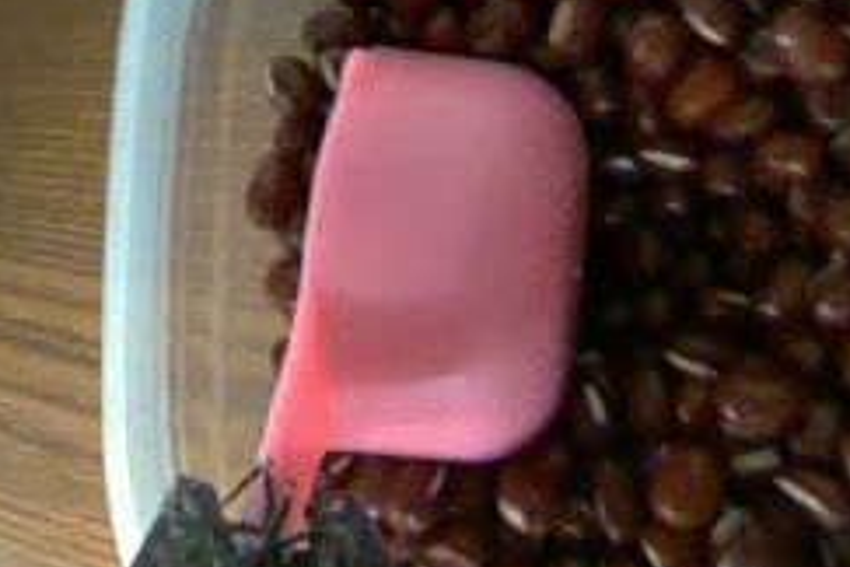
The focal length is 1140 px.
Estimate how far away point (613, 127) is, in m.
0.118
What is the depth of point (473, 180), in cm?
11.1
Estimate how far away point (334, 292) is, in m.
0.107
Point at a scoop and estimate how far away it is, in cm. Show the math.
Pixel: (425, 365)
Edge pixels: (406, 455), (482, 59)
Size in pixels = sqrt((482 - 406)^2 + (455 - 59)^2) = 403 px
True size: about 4.0 cm
Depth = focal length * true size / size in pixels = 1140 * 4.0 / 403 = 11.3 cm
